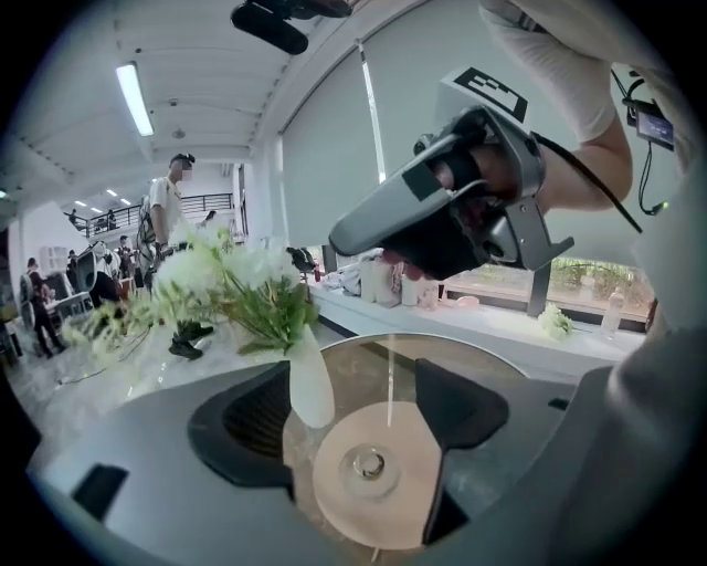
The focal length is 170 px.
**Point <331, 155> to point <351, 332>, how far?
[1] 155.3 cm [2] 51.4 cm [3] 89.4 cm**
1

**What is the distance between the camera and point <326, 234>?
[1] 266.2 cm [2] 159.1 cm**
2

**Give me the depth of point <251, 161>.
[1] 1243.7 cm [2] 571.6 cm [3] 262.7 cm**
3

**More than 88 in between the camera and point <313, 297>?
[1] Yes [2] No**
2

